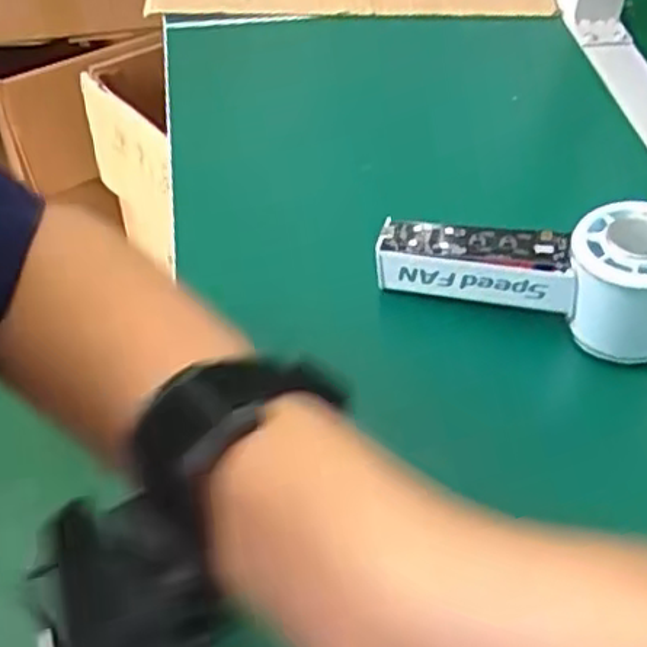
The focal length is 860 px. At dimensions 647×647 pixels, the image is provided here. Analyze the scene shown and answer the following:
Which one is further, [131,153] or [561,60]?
[131,153]

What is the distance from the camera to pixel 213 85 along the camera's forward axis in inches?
27.69

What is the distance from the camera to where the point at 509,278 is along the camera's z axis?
416 millimetres

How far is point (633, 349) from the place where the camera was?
407 mm

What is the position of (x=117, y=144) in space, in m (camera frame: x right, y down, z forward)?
(-0.280, -0.243, 1.172)

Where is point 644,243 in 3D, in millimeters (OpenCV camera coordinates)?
(150, -37, 393)

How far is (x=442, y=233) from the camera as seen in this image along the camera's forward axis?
1.400ft

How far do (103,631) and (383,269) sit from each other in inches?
10.60

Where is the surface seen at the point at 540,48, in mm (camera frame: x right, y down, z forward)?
(169, -215, 662)

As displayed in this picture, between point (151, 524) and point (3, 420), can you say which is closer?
point (151, 524)

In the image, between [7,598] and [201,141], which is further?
[7,598]

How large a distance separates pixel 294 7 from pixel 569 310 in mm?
351

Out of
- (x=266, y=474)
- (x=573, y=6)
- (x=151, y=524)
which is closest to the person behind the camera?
(x=266, y=474)

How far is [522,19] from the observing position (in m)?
0.64

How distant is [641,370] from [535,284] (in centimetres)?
7.2

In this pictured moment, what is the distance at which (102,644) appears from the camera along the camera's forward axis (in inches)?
7.90

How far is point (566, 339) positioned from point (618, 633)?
295 millimetres

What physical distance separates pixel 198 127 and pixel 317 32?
0.483 ft

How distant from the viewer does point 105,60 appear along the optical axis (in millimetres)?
1166

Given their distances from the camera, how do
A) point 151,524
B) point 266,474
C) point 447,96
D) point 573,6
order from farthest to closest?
point 447,96 > point 573,6 > point 151,524 > point 266,474

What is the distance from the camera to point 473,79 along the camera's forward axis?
0.69 metres

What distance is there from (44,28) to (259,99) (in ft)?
2.02

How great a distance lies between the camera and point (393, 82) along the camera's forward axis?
704 mm
